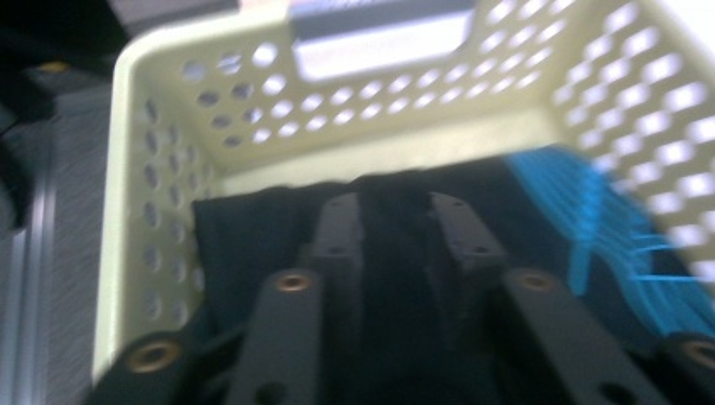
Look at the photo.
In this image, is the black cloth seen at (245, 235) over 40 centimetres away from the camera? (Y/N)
N
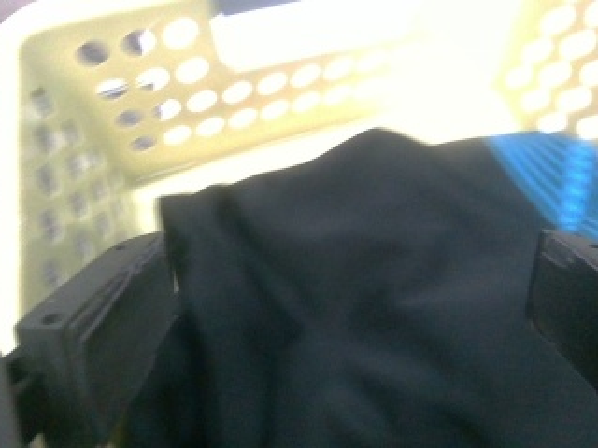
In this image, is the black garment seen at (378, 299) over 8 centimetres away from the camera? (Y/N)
Y
